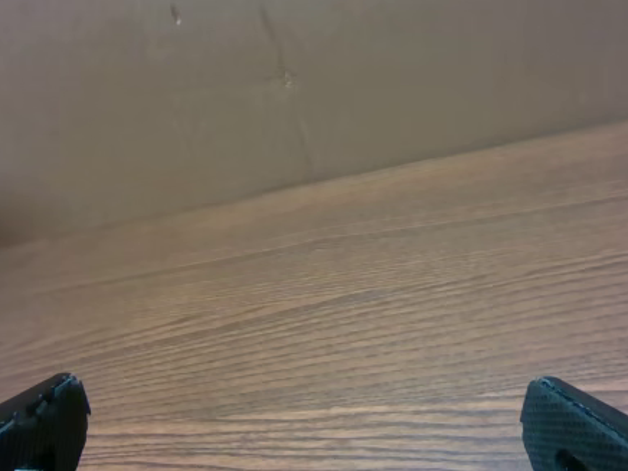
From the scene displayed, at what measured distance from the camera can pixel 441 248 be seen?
441 millimetres

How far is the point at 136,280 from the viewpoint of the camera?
54.3cm

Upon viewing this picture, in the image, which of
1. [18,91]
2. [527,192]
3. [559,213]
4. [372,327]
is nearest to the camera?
[372,327]

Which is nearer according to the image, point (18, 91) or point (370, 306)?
point (370, 306)

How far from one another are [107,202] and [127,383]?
1.249 feet

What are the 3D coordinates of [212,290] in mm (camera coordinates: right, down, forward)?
(-105, 56, 482)

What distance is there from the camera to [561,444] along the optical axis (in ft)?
0.272

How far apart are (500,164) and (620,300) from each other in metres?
0.258

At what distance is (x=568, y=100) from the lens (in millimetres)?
570

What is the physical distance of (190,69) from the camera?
1.899 feet

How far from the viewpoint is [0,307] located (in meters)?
0.573

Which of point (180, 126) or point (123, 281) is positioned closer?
point (123, 281)

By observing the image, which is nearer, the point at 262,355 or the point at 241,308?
the point at 262,355

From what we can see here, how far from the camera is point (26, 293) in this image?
591 millimetres

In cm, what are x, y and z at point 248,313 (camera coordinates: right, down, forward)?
(-6.1, 7.2, 43.2)

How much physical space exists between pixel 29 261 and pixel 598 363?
2.343 feet

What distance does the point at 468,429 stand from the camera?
0.909 ft

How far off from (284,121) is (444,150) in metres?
0.213

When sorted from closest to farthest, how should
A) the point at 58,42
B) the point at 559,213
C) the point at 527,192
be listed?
the point at 559,213, the point at 527,192, the point at 58,42

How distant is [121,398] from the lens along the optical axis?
0.376 metres

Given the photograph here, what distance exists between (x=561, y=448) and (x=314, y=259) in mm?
400

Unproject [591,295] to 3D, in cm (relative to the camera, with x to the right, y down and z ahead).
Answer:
(20.1, 4.4, 34.2)

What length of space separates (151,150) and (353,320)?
408 mm
